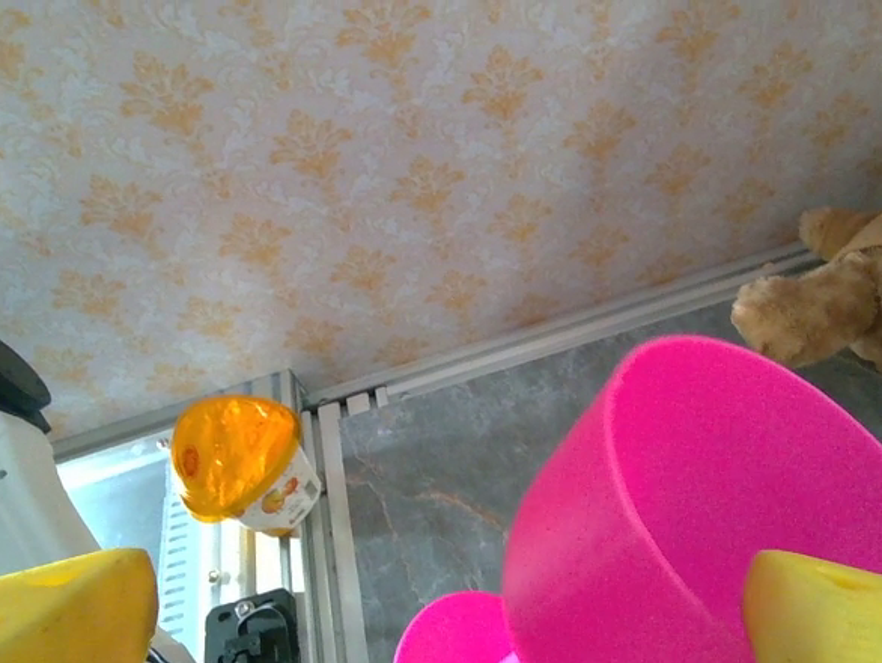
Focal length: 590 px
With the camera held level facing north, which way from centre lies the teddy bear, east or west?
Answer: east
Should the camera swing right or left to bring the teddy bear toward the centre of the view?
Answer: right
